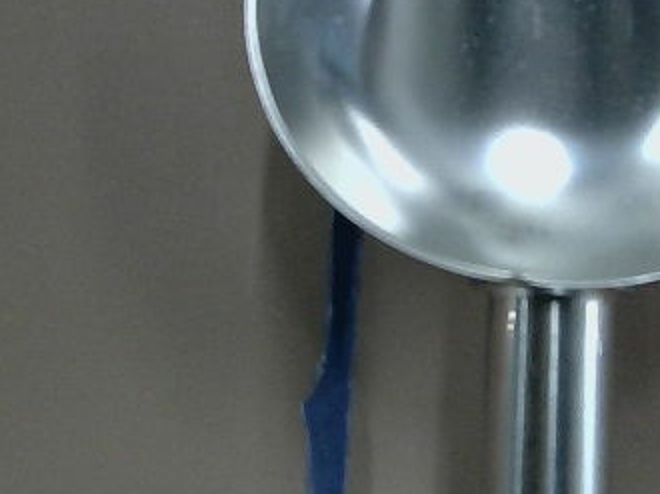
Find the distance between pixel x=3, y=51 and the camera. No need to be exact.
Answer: 0.20 metres, roughly.
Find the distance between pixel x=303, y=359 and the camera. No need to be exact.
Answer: 0.19 metres, roughly.
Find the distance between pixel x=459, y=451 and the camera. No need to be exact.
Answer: 0.18 metres, roughly.
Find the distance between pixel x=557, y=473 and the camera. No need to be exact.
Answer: 0.15 metres, roughly.
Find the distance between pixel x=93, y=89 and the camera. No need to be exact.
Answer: 0.20 metres, roughly.
